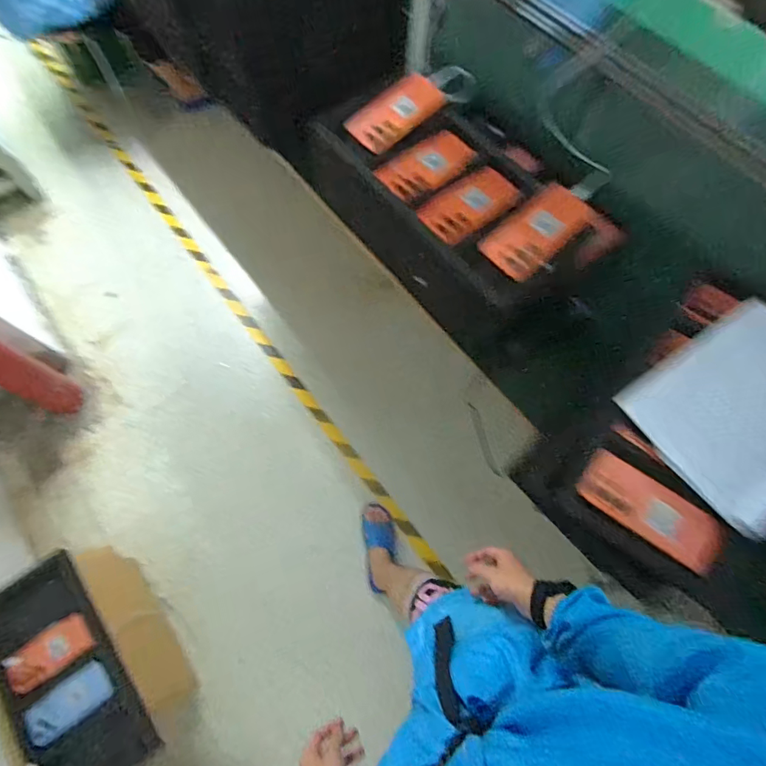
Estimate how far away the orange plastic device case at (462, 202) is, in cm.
76.5
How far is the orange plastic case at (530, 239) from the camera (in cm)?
71.8
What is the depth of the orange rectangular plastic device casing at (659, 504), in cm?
59.5
